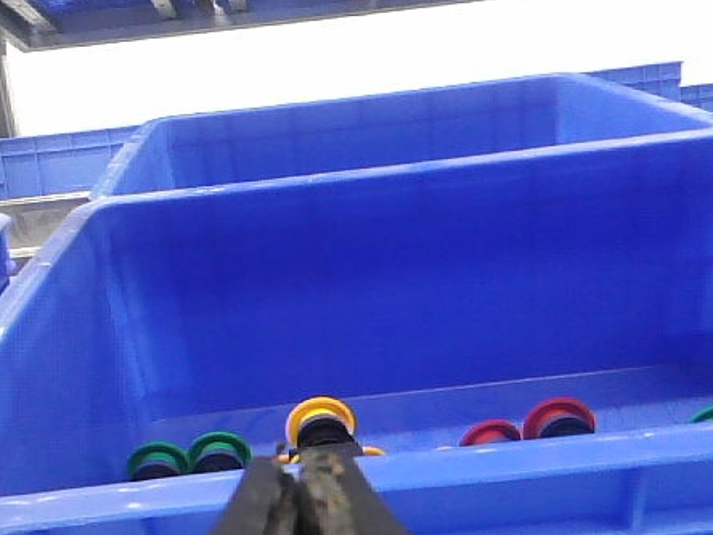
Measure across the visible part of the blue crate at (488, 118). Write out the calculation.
Real size ≈ 43.2 cm
Edges: (112, 160), (659, 99)
Size in pixels = sqrt((659 - 112)^2 + (160 - 99)^2) = 550 px
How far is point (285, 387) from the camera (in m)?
0.55
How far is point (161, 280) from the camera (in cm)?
51.2
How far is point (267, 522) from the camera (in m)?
0.10
